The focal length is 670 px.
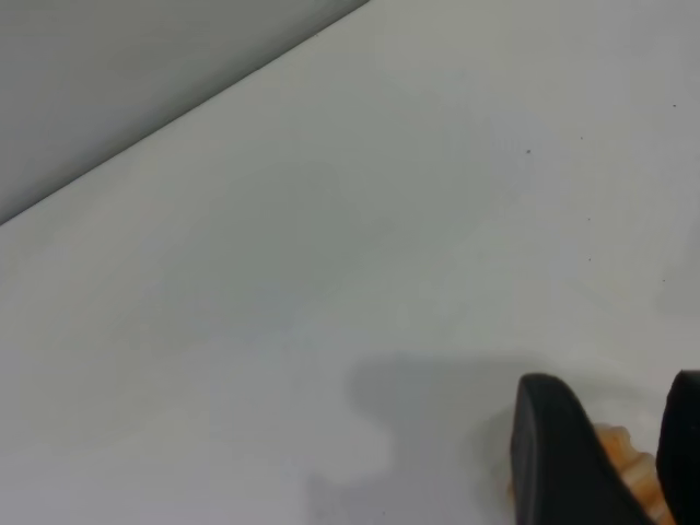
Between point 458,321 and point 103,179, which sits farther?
point 103,179

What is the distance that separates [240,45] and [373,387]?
0.21 m

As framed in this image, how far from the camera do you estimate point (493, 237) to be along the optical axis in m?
0.34

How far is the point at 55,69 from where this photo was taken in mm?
331

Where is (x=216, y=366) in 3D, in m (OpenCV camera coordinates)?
(-0.074, 0.051, 0.354)

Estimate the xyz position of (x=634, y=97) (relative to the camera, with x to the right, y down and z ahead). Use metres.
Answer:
(0.142, -0.089, 0.347)

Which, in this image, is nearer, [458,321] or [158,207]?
[458,321]

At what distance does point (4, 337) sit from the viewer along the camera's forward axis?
0.38 metres

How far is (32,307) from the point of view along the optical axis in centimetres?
38.2

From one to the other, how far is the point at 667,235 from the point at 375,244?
14.3 centimetres

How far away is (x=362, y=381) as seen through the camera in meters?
0.34

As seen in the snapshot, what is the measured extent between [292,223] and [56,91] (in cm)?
13.7

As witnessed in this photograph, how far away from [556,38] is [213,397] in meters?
0.26

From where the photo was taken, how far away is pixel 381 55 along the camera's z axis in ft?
1.24

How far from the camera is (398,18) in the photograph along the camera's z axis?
0.38 metres

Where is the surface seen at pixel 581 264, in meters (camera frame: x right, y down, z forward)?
(0.110, -0.003, 0.332)

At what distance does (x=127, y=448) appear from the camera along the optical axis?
1.154 feet

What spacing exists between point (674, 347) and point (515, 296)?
0.245 feet

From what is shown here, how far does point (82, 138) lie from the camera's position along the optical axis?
390 millimetres

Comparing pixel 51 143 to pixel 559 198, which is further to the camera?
pixel 51 143

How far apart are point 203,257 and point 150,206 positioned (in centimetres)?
4.7
